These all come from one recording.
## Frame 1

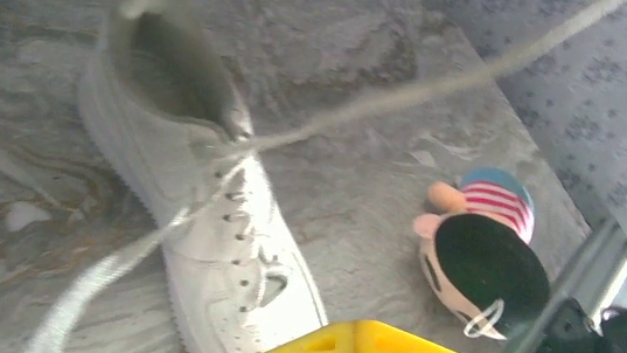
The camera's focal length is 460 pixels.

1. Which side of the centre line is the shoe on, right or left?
left
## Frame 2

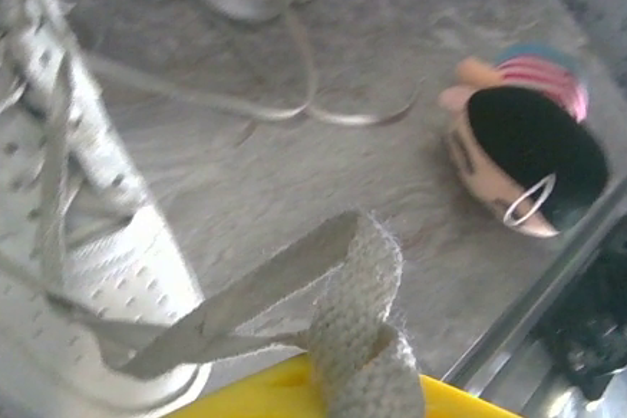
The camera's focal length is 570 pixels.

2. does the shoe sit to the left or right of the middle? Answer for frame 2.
left
